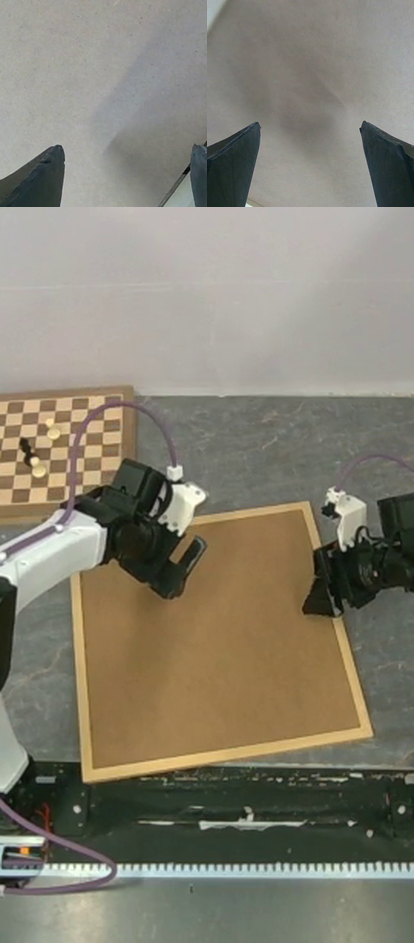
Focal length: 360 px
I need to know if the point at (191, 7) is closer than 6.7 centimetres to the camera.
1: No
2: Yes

1

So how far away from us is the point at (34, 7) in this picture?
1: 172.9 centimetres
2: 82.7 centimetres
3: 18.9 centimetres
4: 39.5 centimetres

3

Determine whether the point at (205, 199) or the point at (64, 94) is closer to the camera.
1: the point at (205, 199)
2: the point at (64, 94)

1

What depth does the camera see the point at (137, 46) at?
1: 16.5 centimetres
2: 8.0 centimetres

1

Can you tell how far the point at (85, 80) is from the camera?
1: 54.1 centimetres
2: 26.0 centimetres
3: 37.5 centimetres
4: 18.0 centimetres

4

